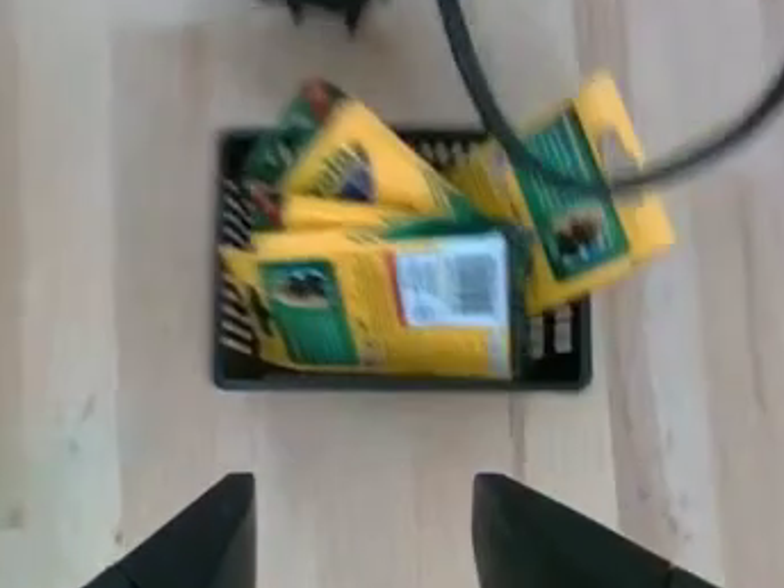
[request] Right or left: which direction should I push the black tray at (557, 347) to widen its gap from the photo's centre line?
[reply] Right
[request] If the camera pans left, will the yellow-and-green crayon box at (598, 235) drift toward the middle of the frame?
[reply] No
